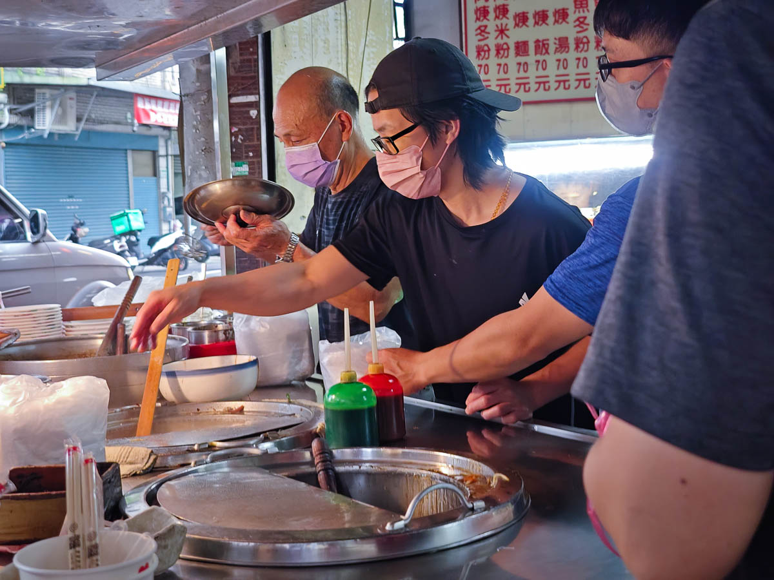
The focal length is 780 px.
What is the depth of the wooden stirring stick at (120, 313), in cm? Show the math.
Opposite edges: (139, 275), (104, 356)
Real size ≈ 29.4 cm
Apparent size = sqrt((139 - 104)^2 + (356 - 275)^2) = 88 px
Depth = focal length * real size / apparent size = 780 * 29.4 / 88 = 260.6 cm
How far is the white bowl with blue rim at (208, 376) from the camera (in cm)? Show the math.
Opposite edges: (159, 383), (257, 376)
Real size ≈ 28.9 cm
Apparent size = sqrt((257 - 159)^2 + (383 - 376)^2) = 98 px
Depth = focal length * real size / apparent size = 780 * 28.9 / 98 = 230.0 cm
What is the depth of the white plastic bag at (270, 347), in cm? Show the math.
Opposite edges: (235, 347), (313, 347)
Real size ≈ 26.5 cm
Apparent size = 313 - 235 = 78 px
Depth = focal length * real size / apparent size = 780 * 26.5 / 78 = 265.0 cm
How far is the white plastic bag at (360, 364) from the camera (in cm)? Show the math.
Opposite edges: (319, 364), (400, 345)
Real size ≈ 22.6 cm
Apparent size = sqrt((400 - 319)^2 + (364 - 345)^2) = 83 px
Depth = focal length * real size / apparent size = 780 * 22.6 / 83 = 212.4 cm
